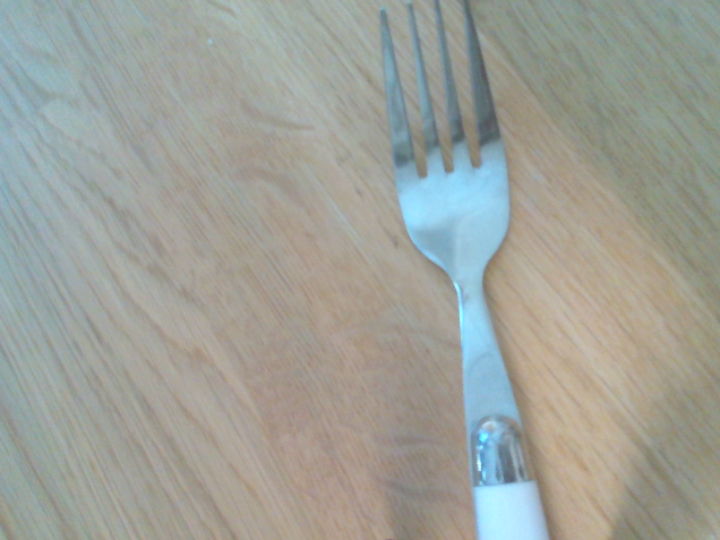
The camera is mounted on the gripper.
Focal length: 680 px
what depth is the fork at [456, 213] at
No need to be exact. 7 inches
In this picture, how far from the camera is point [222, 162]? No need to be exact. 7 inches
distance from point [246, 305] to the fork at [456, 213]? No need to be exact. 2 inches
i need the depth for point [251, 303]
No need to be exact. 7 inches
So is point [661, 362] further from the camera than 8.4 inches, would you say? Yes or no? No
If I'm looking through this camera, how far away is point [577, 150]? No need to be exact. 7 inches
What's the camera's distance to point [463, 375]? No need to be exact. 6 inches
